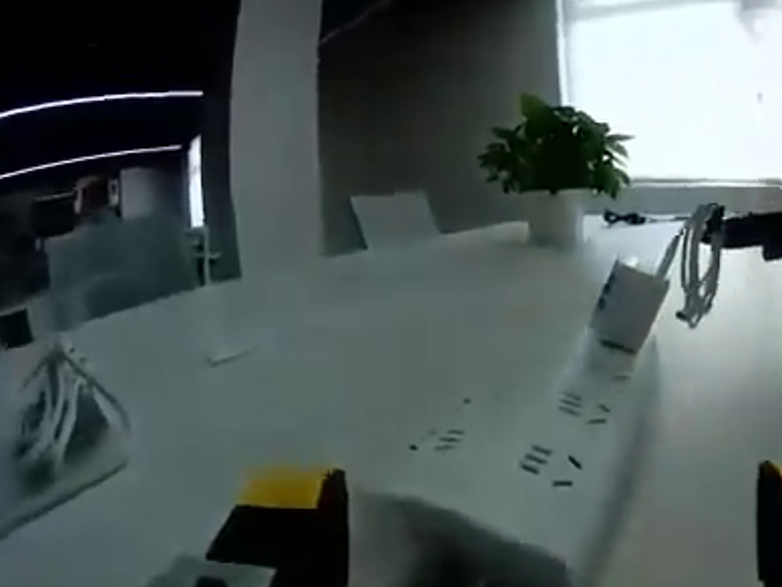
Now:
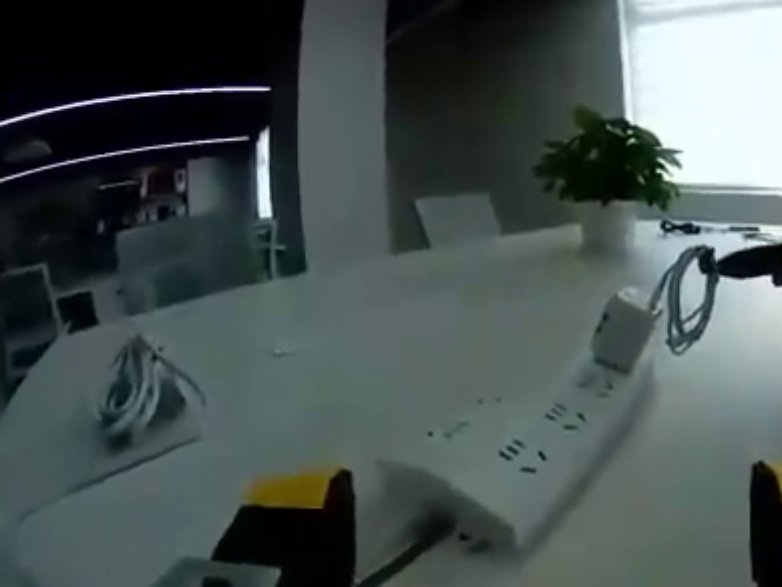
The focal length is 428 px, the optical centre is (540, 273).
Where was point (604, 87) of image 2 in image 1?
[540, 83]
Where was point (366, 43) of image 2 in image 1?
[301, 41]
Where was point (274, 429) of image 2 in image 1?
[213, 453]
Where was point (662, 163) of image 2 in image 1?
[609, 151]
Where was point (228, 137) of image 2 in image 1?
[160, 146]
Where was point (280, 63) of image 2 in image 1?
[215, 64]
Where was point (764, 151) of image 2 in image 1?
[707, 142]
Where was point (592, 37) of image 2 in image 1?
[529, 33]
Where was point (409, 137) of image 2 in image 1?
[342, 139]
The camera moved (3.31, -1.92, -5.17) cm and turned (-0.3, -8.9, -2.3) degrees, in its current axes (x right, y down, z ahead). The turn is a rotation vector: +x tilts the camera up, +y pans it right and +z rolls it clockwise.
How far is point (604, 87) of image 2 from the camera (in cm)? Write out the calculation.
In image 1: (540, 83)
Lens distortion: too large to triangulate
Depth ≈ 251.6 cm
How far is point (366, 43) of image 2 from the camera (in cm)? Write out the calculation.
In image 1: (301, 41)
Lens distortion: too large to triangulate
Depth ≈ 251.5 cm
